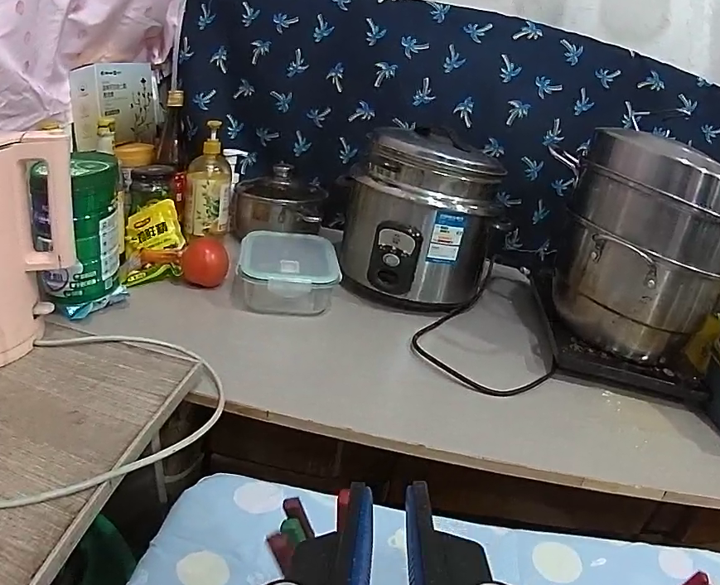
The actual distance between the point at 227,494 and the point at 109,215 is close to 39.4 centimetres.
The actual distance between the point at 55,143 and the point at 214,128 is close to 43.4 centimetres.
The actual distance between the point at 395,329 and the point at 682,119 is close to 73.0 centimetres.
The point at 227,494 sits 45.8 centimetres from the camera.
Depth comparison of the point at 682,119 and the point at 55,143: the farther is the point at 682,119.
